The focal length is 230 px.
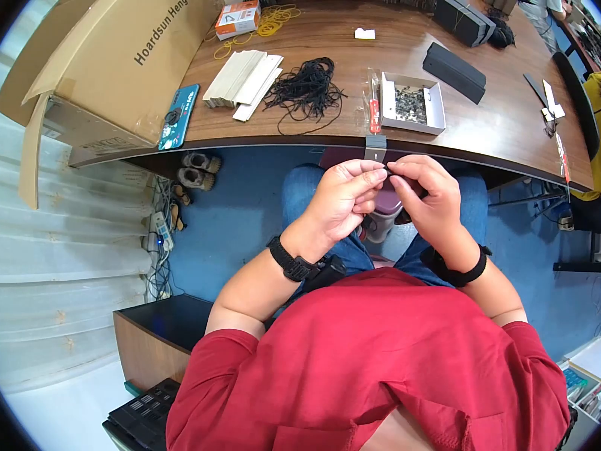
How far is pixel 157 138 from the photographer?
1.350 ft

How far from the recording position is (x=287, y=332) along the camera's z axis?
213 millimetres

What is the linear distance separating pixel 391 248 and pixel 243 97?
91.2cm

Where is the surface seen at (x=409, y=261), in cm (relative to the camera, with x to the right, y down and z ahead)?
(25.3, 8.7, 49.8)

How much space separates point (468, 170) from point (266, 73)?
47.3cm

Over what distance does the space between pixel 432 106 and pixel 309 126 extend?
21.8 centimetres

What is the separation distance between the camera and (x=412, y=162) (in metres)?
0.237

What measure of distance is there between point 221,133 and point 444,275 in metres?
0.452

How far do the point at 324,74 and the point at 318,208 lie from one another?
0.257 m

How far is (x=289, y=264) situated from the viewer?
0.981ft

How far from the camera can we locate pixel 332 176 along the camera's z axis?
0.277 meters

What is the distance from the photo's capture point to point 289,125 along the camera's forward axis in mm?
364

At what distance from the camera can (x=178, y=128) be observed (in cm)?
40.0

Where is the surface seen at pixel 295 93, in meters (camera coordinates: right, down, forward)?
(-0.011, -0.230, 0.358)

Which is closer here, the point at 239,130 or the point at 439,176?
the point at 439,176

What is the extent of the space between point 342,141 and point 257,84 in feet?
0.652

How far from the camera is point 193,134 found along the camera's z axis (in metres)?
0.402

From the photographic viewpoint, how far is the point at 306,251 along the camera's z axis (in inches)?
11.53

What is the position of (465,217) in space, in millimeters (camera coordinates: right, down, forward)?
(342, -14, 395)

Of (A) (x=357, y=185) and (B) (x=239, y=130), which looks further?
(B) (x=239, y=130)
